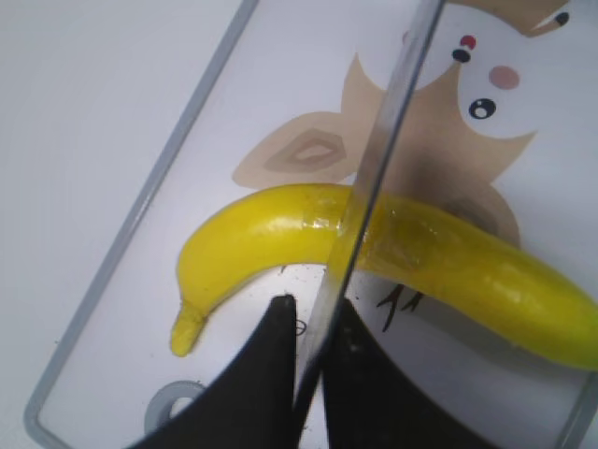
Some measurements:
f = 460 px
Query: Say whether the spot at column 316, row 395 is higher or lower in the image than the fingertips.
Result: lower
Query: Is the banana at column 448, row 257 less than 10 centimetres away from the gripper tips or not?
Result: yes
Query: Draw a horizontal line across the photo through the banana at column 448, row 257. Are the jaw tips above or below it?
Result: below
